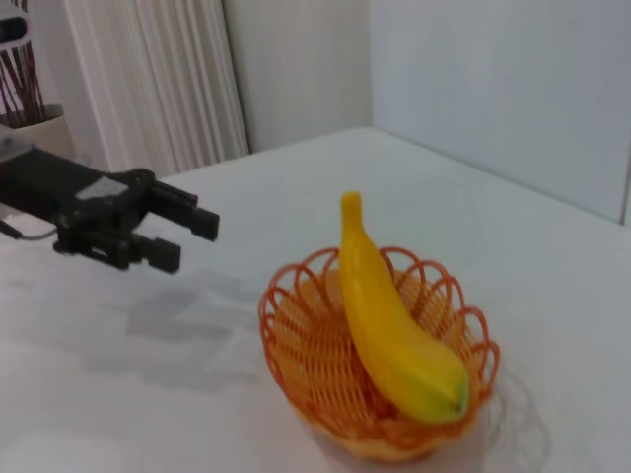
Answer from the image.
By my estimate, the surface at [22, 405] is three hundred seventy-three millimetres from the camera.
From the viewpoint of this photo, the surface at [60, 386] is three hundred eighty-six millimetres away.
Measured point to point, the surface at [60, 386] and the surface at [377, 78] are five hundred forty-five millimetres apart.
The estimated depth of the surface at [139, 85] from the camera is one thousand four hundred twenty-three millimetres.
A string stretched from the surface at [259, 352] to the surface at [22, 405] would measure one hundred forty-nine millimetres.
By my estimate, the surface at [377, 78] is seven hundred seventy-two millimetres from the camera.
Comparing how far the surface at [259, 352] and the surface at [271, 452] are from the camera, the farther is the surface at [259, 352].
